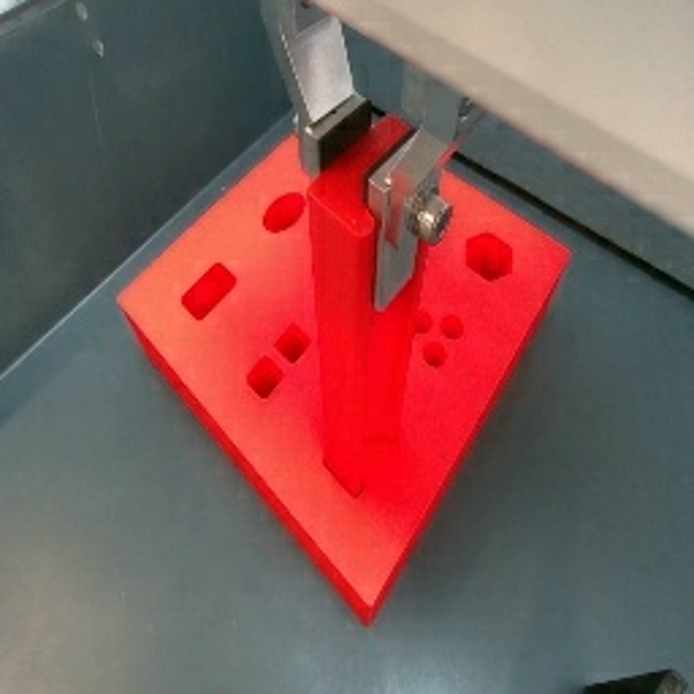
Q: Locate the red board and estimate the distance from the camera (millimeters). If something is missing from the image, reply none.
A: column 231, row 380, 260 mm
